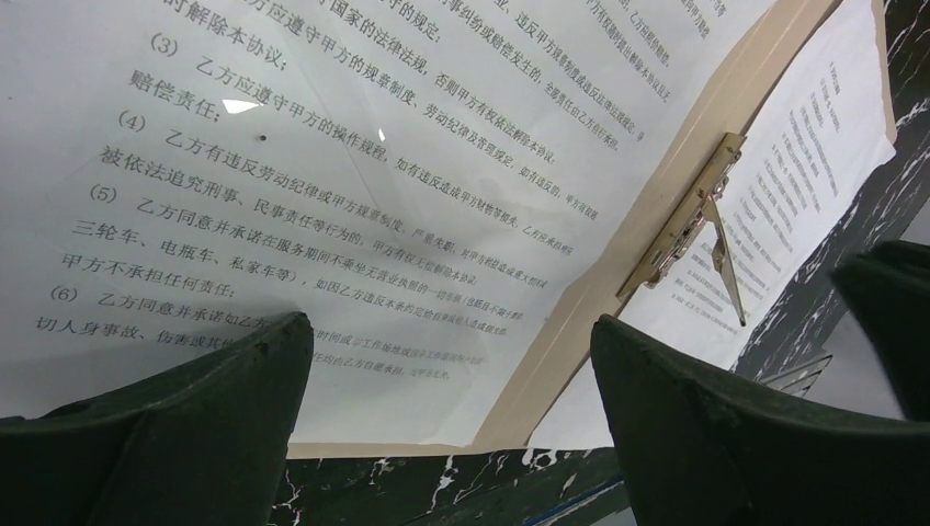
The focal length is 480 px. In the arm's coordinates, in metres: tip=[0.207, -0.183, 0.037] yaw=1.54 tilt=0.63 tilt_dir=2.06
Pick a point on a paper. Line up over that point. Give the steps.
Paper: at (337, 159)
Going straight down, the gripper lands at: (416, 289)
Offset right in the image ≈ -0.023 m
Offset up in the image ≈ 0.051 m
Image right, in the arm's axes = (cos(yaw), sin(yaw)) = (cos(1.54), sin(1.54)) = (0.031, 1.000)
Image up, in the arm's axes = (-sin(yaw), cos(yaw)) = (-1.000, 0.031)
Move = offset right × image right + offset up × image up = -0.023 × (0.031, 1.000) + 0.051 × (-1.000, 0.031) = (-0.052, -0.021) m
New position = tip + move = (0.207, -0.183) + (-0.052, -0.021) = (0.155, -0.204) m
Length of the move = √((-0.052)² + (-0.021)²) = 0.056 m
Lined up already (within 0.02 m)? 0.056 ≥ 0.02, so no
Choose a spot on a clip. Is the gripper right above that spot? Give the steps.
Clip: at (695, 210)
Going straight down, the gripper lands at: (416, 289)
Offset right in the image ≈ 0.160 m
Offset up in the image ≈ -0.011 m, ignoring height (the point only appears above the landing spot because of the viewpoint)
Image right, in the arm's axes = (cos(yaw), sin(yaw)) = (cos(1.54), sin(1.54)) = (0.031, 1.000)
Image up, in the arm's axes = (-sin(yaw), cos(yaw)) = (-1.000, 0.031)
Move = offset right × image right + offset up × image up = 0.160 × (0.031, 1.000) + (-0.011) × (-1.000, 0.031) = (0.016, 0.160) m
New position = tip + move = (0.207, -0.183) + (0.016, 0.160) = (0.223, -0.023) m
Length of the move = √(0.016² + 0.160²) = 0.161 m
Lined up (within 0.02 m)? 0.161 ≥ 0.02, so no
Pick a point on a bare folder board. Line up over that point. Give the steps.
Bare folder board: at (740, 84)
Going straight down, the gripper lands at: (416, 289)
Offset right in the image ≈ 0.164 m
Offset up in the image ≈ 0.051 m
Image right, in the arm's axes = (cos(yaw), sin(yaw)) = (cos(1.54), sin(1.54)) = (0.031, 1.000)
Image up, in the arm's axes = (-sin(yaw), cos(yaw)) = (-1.000, 0.031)
Move = offset right × image right + offset up × image up = 0.164 × (0.031, 1.000) + 0.051 × (-1.000, 0.031) = (-0.046, 0.166) m
New position = tip + move = (0.207, -0.183) + (-0.046, 0.166) = (0.161, -0.017) m
Length of the move = √((-0.046)² + 0.166²) = 0.172 m
Lined up already (within 0.02 m)? 0.172 ≥ 0.02, so no
